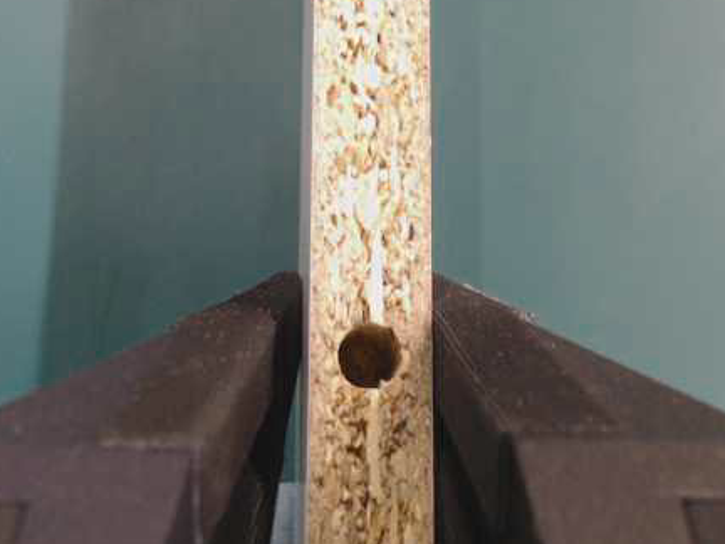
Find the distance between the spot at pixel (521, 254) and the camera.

18.8 centimeters

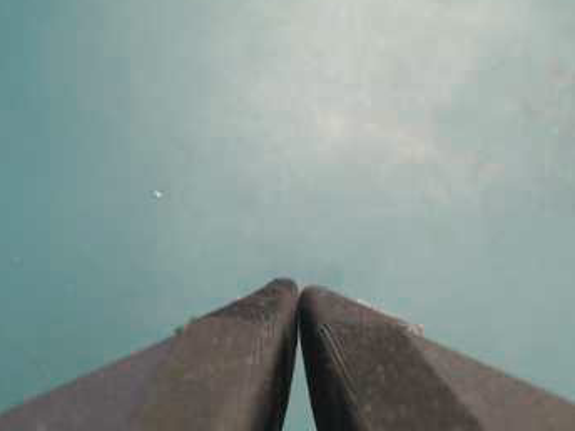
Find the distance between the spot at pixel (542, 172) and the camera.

24.2 centimeters

